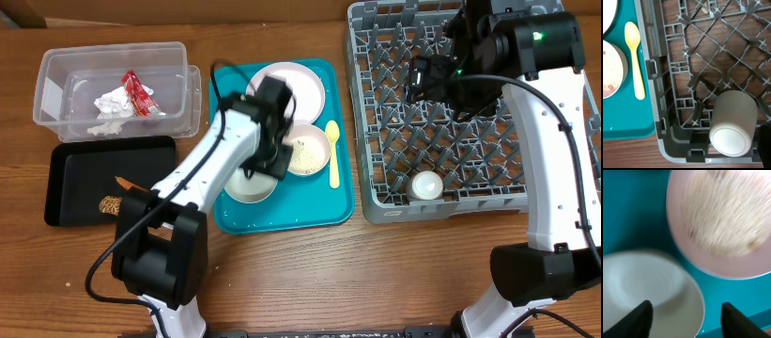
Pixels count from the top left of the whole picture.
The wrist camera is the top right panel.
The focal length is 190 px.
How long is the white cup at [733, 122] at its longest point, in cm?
10.3 cm.
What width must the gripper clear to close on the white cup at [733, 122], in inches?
2.4 in.
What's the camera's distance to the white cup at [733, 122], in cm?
24.9 cm.
